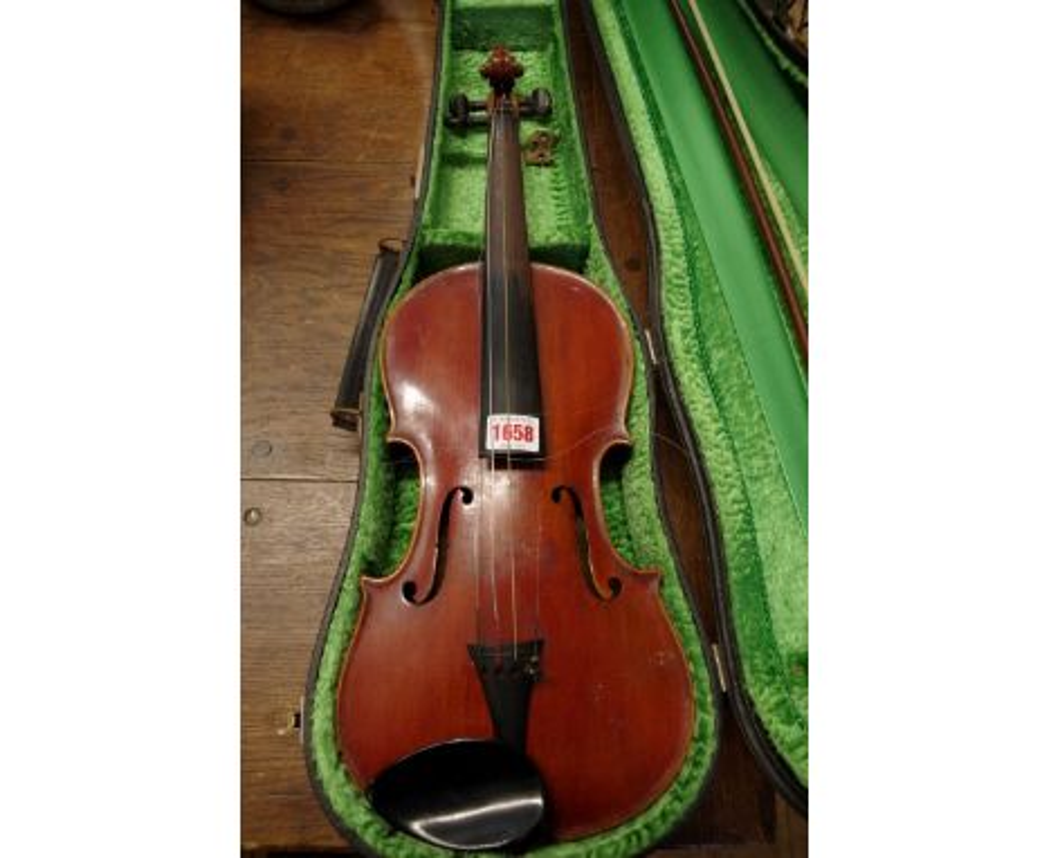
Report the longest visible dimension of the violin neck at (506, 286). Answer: Roughly 23.6 cm.
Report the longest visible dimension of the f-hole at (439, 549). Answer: Estimated 7.2 cm.
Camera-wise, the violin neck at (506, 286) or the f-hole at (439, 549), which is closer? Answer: I'd say the f-hole.
